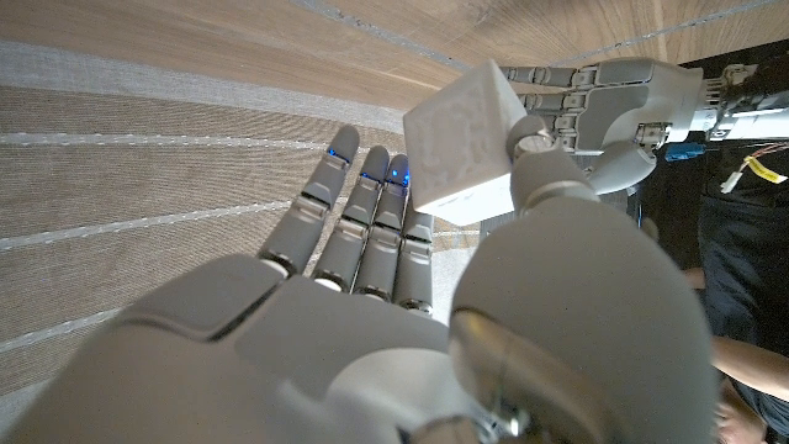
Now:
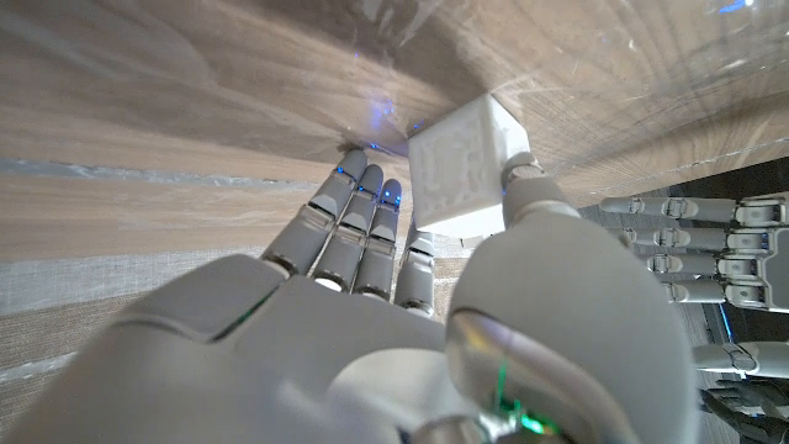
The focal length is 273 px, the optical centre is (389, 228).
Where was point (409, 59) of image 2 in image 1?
out of view
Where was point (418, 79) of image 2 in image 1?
out of view
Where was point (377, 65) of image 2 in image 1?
out of view
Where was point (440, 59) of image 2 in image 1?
out of view
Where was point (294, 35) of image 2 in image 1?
out of view
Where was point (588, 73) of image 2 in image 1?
out of view
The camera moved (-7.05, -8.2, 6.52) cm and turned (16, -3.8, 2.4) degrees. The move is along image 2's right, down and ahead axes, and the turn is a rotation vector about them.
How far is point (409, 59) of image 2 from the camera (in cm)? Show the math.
Same point in image 1: out of view, so can't triangulate
Depth by eye ≈ 10.3 cm
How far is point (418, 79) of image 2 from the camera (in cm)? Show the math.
Same point in image 1: out of view, so can't triangulate
Depth by eye ≈ 11.4 cm
